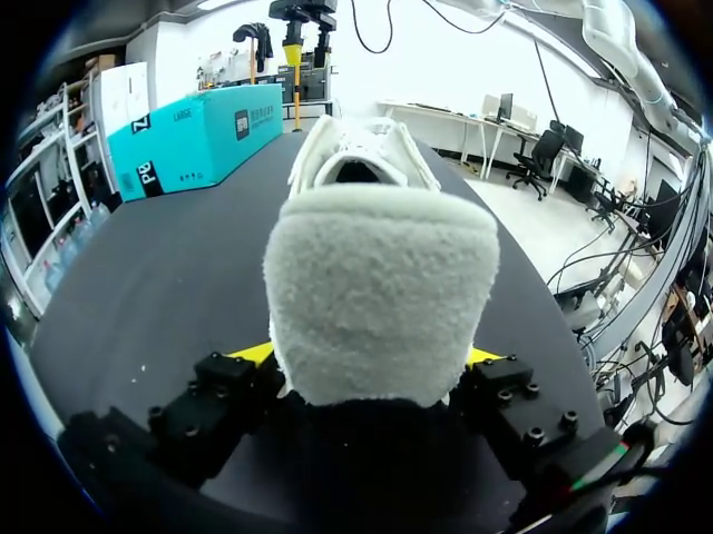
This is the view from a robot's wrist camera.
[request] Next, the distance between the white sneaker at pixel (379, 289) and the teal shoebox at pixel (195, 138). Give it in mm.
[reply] 369 mm
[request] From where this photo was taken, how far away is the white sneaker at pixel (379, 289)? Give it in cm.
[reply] 5 cm
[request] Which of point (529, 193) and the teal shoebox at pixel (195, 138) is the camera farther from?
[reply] Point (529, 193)
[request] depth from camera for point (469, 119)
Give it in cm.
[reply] 215 cm
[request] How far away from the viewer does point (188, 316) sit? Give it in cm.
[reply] 14 cm
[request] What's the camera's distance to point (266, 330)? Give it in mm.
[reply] 139 mm
